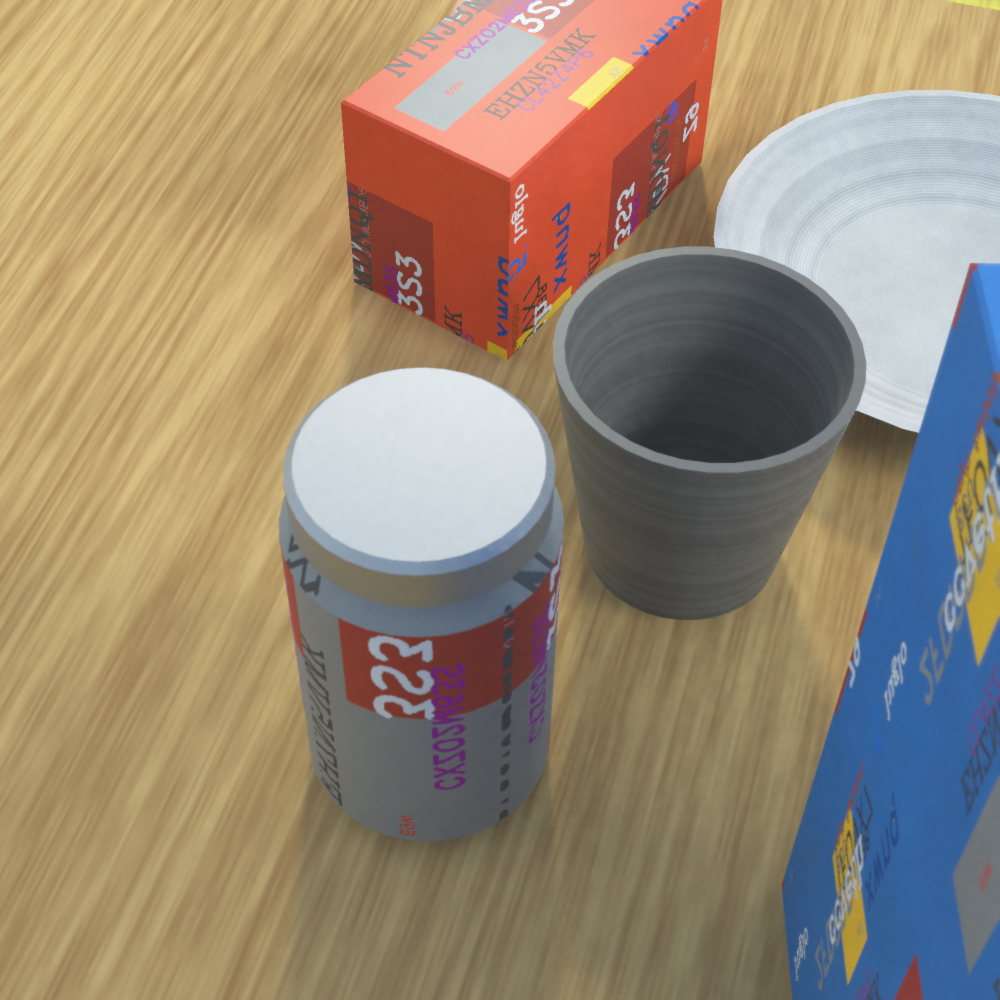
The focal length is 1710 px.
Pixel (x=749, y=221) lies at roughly 549 millimetres from the camera.
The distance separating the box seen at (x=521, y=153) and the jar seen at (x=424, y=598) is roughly 182 millimetres.
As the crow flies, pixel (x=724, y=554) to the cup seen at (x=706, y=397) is 61 millimetres.
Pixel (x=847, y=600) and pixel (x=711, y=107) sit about 219 millimetres from each other.
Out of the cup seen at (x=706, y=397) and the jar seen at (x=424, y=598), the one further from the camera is the cup.
